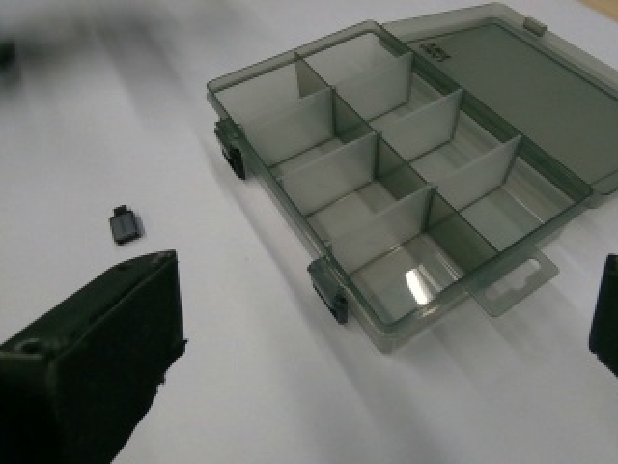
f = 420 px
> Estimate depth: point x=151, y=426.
about 7.8 inches
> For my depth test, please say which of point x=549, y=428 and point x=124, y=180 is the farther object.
point x=124, y=180
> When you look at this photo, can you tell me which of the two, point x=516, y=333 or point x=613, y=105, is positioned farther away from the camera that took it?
point x=613, y=105
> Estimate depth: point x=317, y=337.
about 8.4 inches
